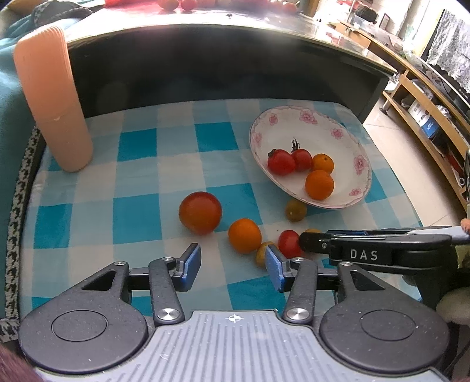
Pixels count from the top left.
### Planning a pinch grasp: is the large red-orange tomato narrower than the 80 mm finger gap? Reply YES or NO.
YES

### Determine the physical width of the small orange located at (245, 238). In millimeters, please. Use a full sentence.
Side to side, the width of the small orange located at (245, 238) is about 32 mm.

